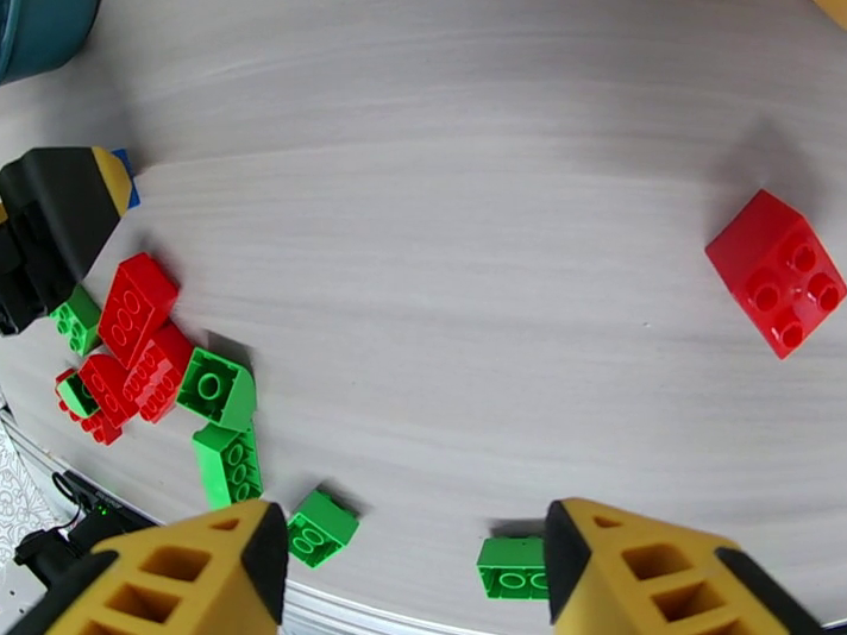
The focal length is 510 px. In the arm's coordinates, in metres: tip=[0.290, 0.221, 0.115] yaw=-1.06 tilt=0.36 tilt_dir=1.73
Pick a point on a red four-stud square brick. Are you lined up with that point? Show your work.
Red four-stud square brick: pixel (777, 272)
Spot straight below the gripper: (525, 318)
Gap right in the image ≈ 0.077 m
Gap up in the image ≈ 0.038 m
Image right, in the arm's axes = (cos(yaw), sin(yaw)) = (cos(-1.06), sin(-1.06)) = (0.489, -0.872)
Image up, in the arm's axes = (-sin(yaw), cos(yaw)) = (0.872, 0.489)
Move = gap right × image right + gap up × image up = 0.077 × (0.489, -0.872) + 0.038 × (0.872, 0.489) = (0.071, -0.049) m
Target = tip + move = (0.290, 0.221) + (0.071, -0.049) = (0.361, 0.172) m
Length of the move = √(0.071² + (-0.049)²) = 0.086 m
Lined up (within 0.02 m)? 0.086 ≥ 0.02, so no
